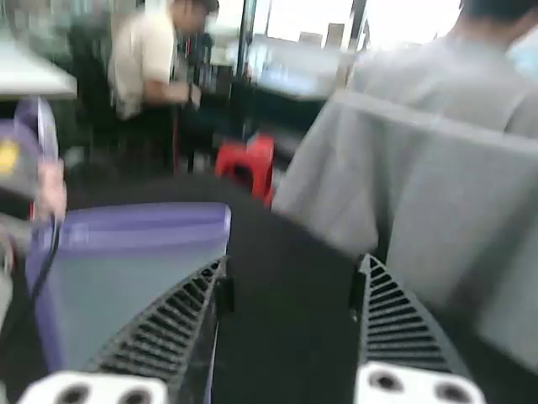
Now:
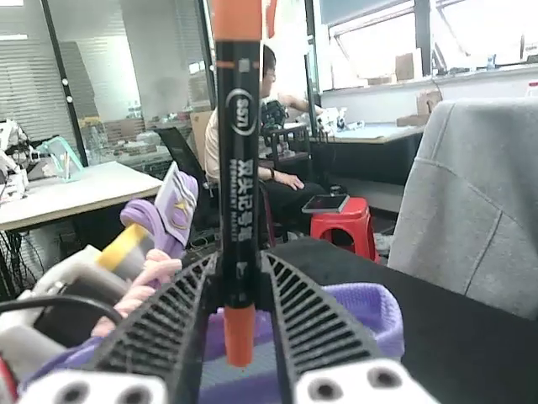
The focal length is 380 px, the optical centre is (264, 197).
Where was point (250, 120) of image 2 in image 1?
moved
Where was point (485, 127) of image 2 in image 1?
[366, 122]
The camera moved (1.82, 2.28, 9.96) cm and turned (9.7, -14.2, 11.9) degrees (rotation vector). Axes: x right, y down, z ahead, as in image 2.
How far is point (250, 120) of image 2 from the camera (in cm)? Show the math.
Same point in image 1: it moved, so can't triangulate
Depth by eye ≈ 11.9 cm
